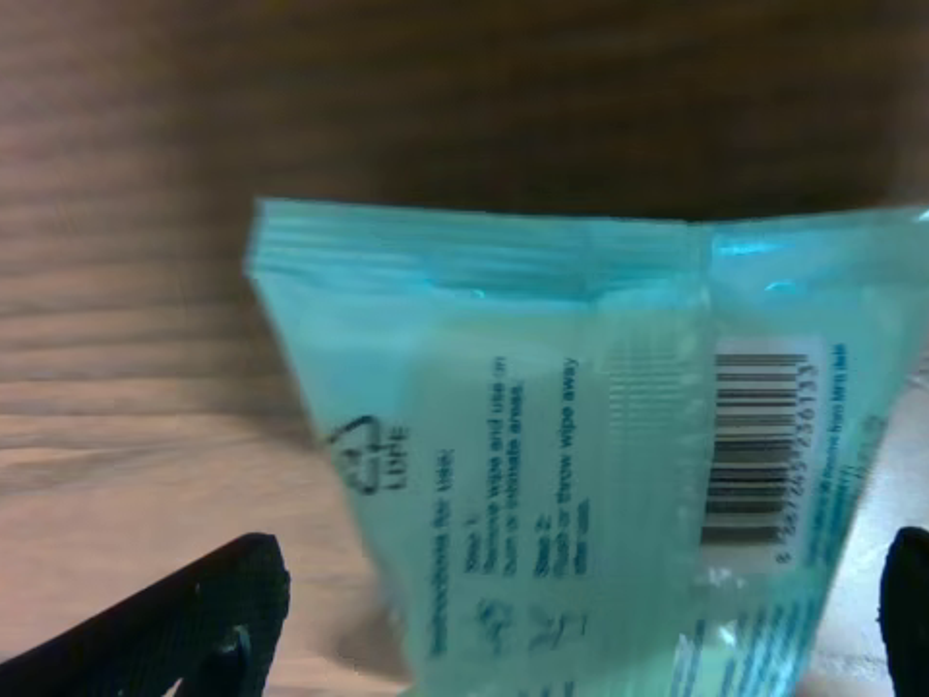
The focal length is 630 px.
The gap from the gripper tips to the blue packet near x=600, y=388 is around 3.8 cm.
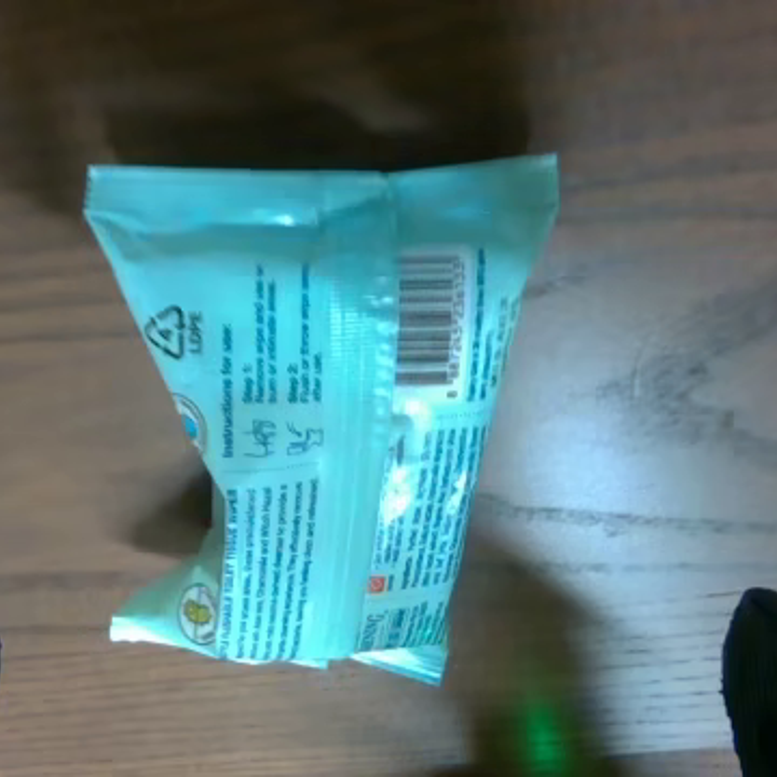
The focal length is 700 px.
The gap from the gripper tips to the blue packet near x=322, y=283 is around 5.9 cm.
